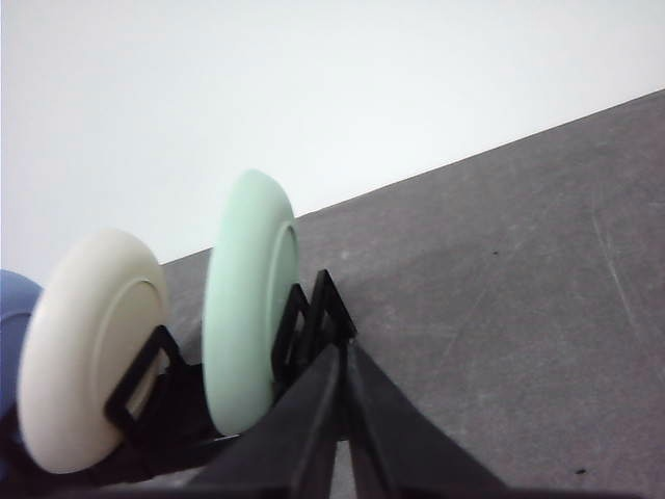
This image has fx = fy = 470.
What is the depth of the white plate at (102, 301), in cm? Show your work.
True size ≈ 18.3 cm
Edge pixels: (42, 467), (130, 235)
Apparent size = √((130 - 42)² + (467 - 235)²) = 248 px
Distance from the camera = focal length · true size / apparent size = 470 · 18.3 / 248 = 34.7 cm
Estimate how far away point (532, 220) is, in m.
0.50
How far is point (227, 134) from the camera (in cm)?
73.7
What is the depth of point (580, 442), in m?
0.28
